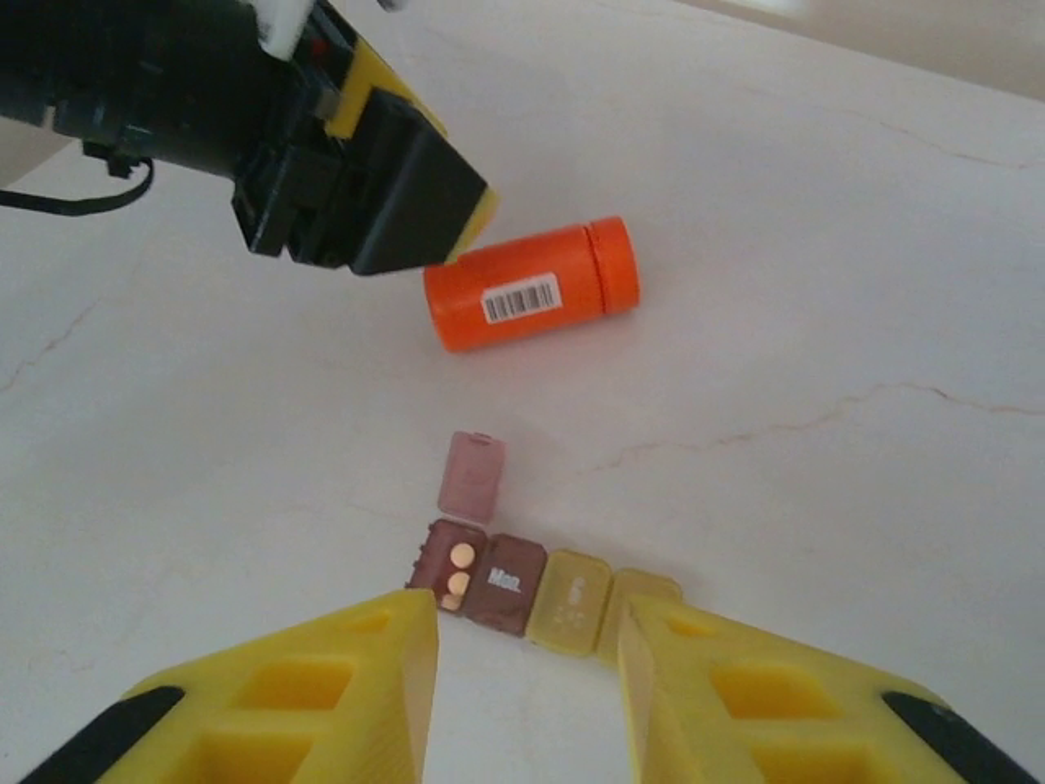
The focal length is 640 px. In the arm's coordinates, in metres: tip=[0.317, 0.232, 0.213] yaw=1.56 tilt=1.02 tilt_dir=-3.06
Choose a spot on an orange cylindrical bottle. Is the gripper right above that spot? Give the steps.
Orange cylindrical bottle: at (567, 276)
Spot straight below the gripper: (594, 725)
Gap right in the image ≈ -0.001 m
Gap up in the image ≈ 0.201 m
Image right, in the arm's axes = (cos(yaw), sin(yaw)) = (cos(1.56), sin(1.56)) = (0.011, 1.000)
Image up, in the arm's axes = (-sin(yaw), cos(yaw)) = (-1.000, 0.011)
Move = gap right × image right + gap up × image up = -0.001 × (0.011, 1.000) + 0.201 × (-1.000, 0.011) = (-0.201, 0.001) m
Goal = tip + move = (0.317, 0.232) + (-0.201, 0.001) = (0.116, 0.233) m
Length of the move = √((-0.201)² + 0.001²) = 0.201 m
Lined up (within 0.02 m)? 0.201 ≥ 0.02, so no
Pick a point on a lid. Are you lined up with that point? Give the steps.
Lid: at (611, 244)
Spot straight below the gripper: (594, 725)
Gap right in the image ≈ 0.022 m
Gap up in the image ≈ 0.214 m
Image right, in the arm's axes = (cos(yaw), sin(yaw)) = (cos(1.56), sin(1.56)) = (0.011, 1.000)
Image up, in the arm's axes = (-sin(yaw), cos(yaw)) = (-1.000, 0.011)
Move = gap right × image right + gap up × image up = 0.022 × (0.011, 1.000) + 0.214 × (-1.000, 0.011) = (-0.214, 0.024) m
Goal = tip + move = (0.317, 0.232) + (-0.214, 0.024) = (0.103, 0.256) m
Length of the move = √((-0.214)² + 0.024²) = 0.215 m
Lined up (within 0.02 m)? 0.215 ≥ 0.02, so no
